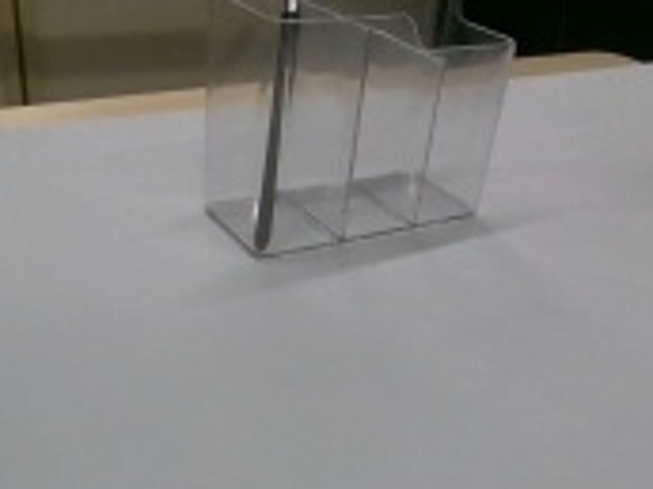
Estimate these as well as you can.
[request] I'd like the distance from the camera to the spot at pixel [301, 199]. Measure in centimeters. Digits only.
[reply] 34.8
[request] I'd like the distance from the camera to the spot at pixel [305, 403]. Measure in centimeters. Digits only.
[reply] 26.8
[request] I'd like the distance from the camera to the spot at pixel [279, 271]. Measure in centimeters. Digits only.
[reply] 34.5
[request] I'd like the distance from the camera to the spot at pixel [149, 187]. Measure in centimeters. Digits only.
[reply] 40.7
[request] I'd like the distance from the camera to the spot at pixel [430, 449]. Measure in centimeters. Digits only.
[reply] 25.6
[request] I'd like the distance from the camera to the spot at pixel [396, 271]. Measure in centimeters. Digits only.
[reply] 35.6
